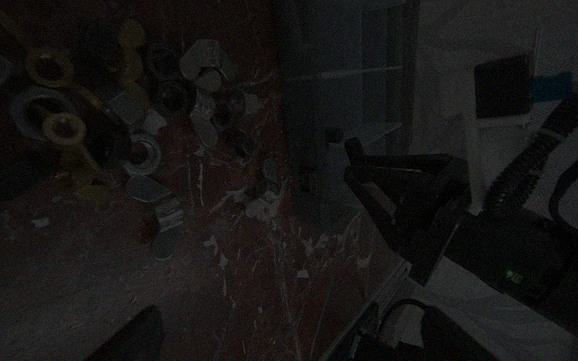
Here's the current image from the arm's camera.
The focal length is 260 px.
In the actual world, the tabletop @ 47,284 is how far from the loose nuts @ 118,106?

around 10 cm

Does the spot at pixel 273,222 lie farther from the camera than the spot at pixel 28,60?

yes

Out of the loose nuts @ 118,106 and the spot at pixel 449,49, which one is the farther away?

the spot at pixel 449,49

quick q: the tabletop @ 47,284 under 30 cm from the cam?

yes

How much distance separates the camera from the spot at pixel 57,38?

around 13 cm

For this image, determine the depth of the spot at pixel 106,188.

around 16 cm

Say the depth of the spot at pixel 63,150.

around 12 cm

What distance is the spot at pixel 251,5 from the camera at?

around 22 cm

